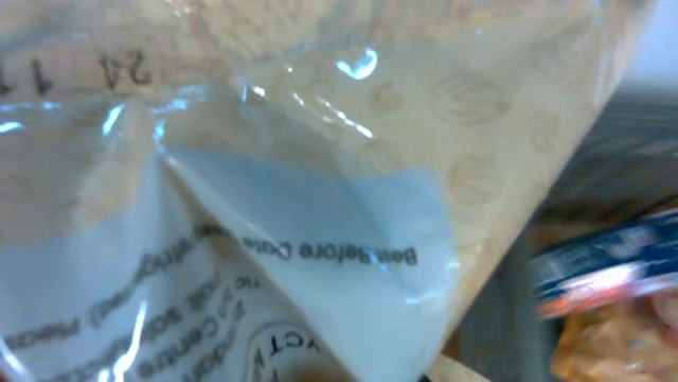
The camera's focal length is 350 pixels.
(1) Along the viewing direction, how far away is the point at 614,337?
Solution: Approximately 37.5 cm
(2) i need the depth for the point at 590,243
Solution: Approximately 37.6 cm
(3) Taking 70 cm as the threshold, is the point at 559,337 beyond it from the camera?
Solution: Nope
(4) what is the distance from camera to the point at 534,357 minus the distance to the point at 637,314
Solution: Approximately -17.1 cm
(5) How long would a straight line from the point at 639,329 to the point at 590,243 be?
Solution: Approximately 10.7 cm
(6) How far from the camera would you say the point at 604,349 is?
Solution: Approximately 37.4 cm
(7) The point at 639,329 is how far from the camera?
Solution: Approximately 37.3 cm
